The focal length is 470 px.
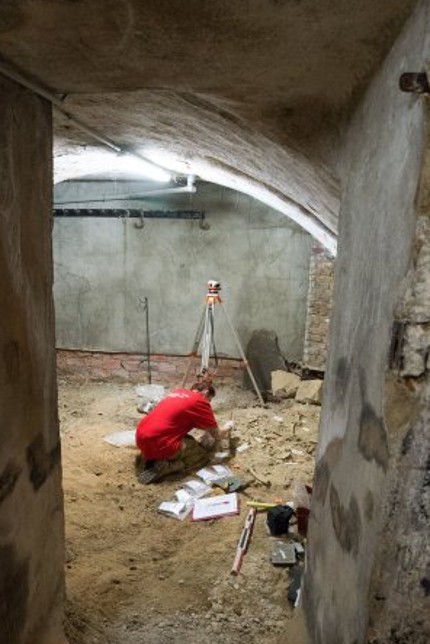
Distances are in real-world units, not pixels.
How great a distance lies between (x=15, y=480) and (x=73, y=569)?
1453 mm

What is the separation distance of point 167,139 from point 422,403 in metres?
2.43

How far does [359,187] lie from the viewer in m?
1.69

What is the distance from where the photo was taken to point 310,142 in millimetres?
2108

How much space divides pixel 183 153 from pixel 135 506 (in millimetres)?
2859

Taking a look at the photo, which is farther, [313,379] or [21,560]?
[313,379]

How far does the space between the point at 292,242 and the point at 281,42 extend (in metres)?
5.55

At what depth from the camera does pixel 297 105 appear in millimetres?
1911

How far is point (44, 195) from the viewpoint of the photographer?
200 centimetres

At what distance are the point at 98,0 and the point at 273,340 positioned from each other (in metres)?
6.07

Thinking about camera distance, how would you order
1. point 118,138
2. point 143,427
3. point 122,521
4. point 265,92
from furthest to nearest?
1. point 143,427
2. point 122,521
3. point 118,138
4. point 265,92

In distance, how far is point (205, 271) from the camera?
7140 millimetres

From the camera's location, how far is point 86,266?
24.1 ft

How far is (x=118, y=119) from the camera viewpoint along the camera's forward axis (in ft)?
8.58

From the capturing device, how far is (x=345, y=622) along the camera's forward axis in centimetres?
150

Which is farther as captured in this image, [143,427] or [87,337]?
[87,337]

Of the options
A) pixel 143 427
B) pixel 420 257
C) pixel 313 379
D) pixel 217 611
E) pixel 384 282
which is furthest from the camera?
pixel 313 379

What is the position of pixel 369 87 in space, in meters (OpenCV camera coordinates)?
(0.49, -0.75, 1.55)

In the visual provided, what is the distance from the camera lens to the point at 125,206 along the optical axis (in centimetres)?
712

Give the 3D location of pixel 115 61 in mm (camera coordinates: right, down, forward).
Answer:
(-322, -835, 1529)

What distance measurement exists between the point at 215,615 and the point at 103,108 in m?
2.73

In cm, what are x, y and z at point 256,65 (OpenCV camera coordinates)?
(13, -82, 155)
